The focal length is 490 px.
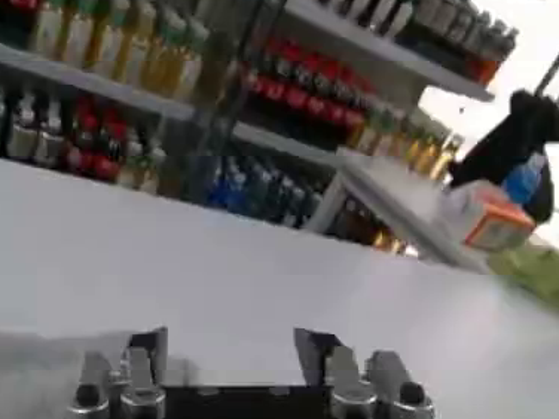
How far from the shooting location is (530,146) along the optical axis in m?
1.543

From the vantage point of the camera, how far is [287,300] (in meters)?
0.493

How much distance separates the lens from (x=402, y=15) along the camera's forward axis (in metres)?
1.484

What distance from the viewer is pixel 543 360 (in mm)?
685

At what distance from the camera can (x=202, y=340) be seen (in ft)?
1.225

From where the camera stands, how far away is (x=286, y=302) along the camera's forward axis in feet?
1.614

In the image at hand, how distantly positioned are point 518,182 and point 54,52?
1129 millimetres

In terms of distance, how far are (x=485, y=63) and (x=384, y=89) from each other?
1.202ft

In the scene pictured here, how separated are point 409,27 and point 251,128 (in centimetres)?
57.5

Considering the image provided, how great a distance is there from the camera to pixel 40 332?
0.980 feet

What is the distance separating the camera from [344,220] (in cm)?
172.6

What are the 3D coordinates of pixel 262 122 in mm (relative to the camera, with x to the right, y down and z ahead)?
(-55, -252, 1445)

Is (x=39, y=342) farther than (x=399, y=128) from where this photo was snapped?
No

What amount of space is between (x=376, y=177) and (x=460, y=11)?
65.7cm

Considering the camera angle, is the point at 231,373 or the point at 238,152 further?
the point at 238,152

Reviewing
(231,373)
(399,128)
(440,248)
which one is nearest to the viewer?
(231,373)

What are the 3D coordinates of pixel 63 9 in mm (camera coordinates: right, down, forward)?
(-503, -467, 1088)

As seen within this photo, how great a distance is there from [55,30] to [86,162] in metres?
0.334

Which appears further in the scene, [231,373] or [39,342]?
[231,373]

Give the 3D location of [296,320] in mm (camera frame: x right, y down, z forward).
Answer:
(14, 105, 470)

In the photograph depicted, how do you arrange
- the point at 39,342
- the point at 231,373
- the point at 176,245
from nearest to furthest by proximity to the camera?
the point at 39,342, the point at 231,373, the point at 176,245

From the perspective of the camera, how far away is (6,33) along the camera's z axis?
1054mm

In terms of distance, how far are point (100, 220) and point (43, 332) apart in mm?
170
